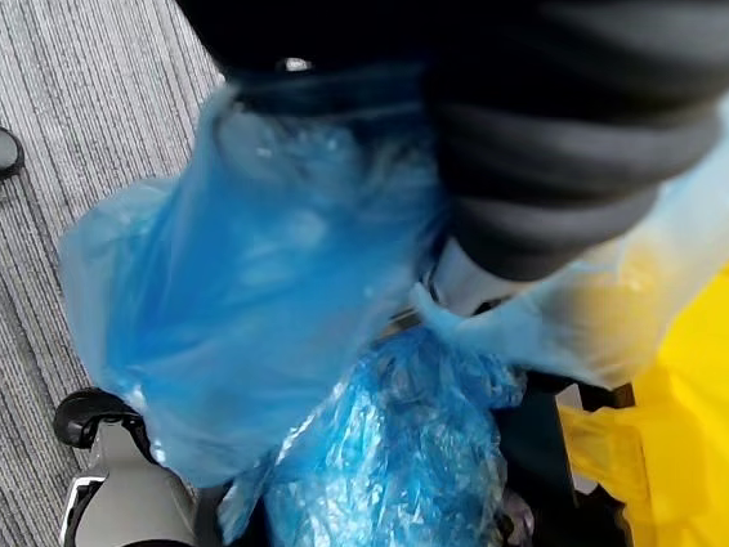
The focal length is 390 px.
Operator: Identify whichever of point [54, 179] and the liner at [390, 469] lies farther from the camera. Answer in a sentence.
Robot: Between point [54, 179] and the liner at [390, 469], the greater distance from the camera belongs to point [54, 179].
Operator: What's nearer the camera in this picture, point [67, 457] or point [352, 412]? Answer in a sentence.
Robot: In the depth comparison of point [67, 457] and point [352, 412], the closer one is point [352, 412].
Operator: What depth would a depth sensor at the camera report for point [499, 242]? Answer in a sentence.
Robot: Point [499, 242] lies at roughly 6.6 cm from the camera.
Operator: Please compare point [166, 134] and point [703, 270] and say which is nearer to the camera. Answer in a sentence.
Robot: In the depth comparison of point [166, 134] and point [703, 270], the closer one is point [703, 270].
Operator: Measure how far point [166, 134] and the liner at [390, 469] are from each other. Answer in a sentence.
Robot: As the crow flies, point [166, 134] to the liner at [390, 469] is 55.1 cm.
